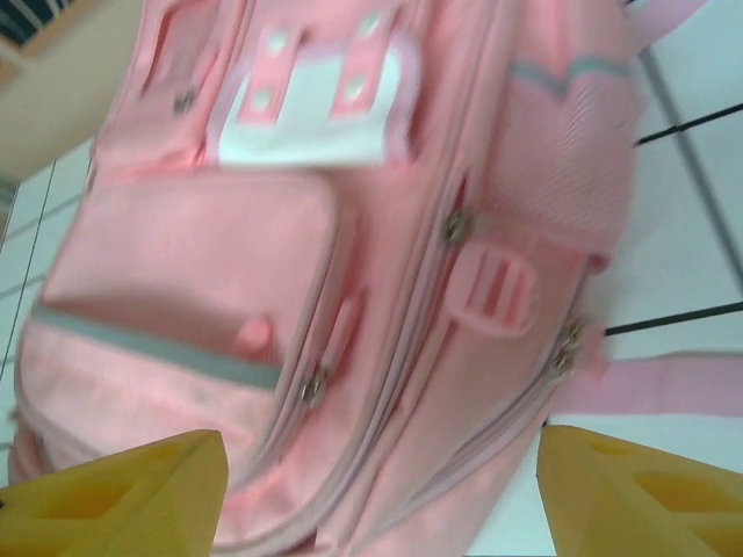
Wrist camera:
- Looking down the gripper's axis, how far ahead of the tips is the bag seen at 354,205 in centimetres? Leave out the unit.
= 11.3
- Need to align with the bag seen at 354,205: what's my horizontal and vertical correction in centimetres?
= 0.9 to the left / 1.7 up
